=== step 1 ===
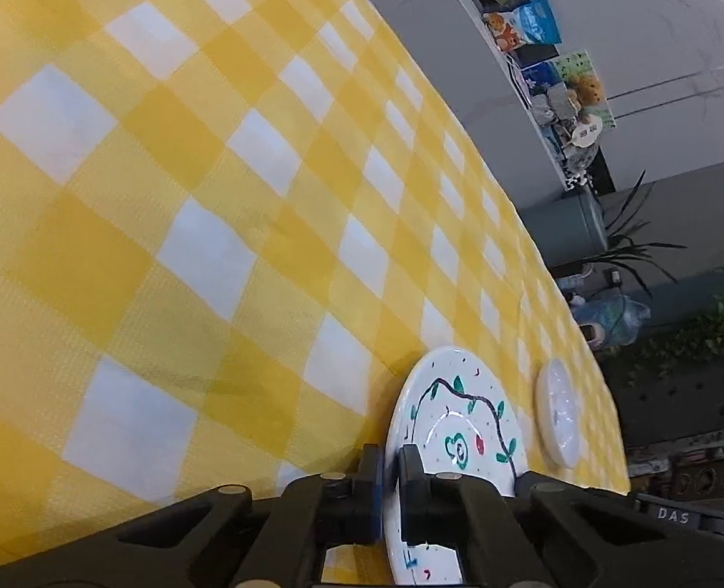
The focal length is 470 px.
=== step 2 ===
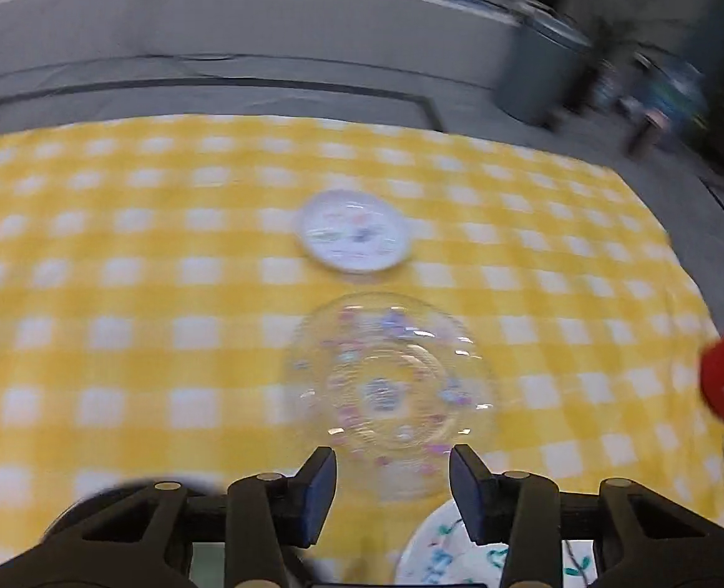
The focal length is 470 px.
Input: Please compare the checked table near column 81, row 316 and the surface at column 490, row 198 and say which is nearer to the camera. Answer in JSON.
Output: {"value": "checked table near column 81, row 316"}
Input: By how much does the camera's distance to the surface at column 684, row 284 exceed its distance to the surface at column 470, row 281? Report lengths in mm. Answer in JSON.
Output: {"value_mm": 90}
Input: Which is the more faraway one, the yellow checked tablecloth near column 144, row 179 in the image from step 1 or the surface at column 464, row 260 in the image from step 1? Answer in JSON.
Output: {"value": "surface at column 464, row 260 in the image from step 1"}
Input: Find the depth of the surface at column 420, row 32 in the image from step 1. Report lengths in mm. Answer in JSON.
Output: {"value_mm": 1296}
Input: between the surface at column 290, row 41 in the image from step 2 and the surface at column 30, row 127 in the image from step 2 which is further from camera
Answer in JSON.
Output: {"value": "surface at column 290, row 41 in the image from step 2"}
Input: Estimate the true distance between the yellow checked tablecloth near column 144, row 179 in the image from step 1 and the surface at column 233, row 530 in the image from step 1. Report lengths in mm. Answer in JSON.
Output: {"value_mm": 94}
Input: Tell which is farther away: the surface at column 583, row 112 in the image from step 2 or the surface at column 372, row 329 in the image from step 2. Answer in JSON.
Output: {"value": "surface at column 583, row 112 in the image from step 2"}
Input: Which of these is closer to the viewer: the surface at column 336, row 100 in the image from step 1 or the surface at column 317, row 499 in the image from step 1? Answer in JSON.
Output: {"value": "surface at column 317, row 499 in the image from step 1"}
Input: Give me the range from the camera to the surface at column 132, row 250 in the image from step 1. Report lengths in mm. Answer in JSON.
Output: {"value_mm": 111}
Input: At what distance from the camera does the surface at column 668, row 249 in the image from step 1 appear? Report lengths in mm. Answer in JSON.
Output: {"value_mm": 1979}
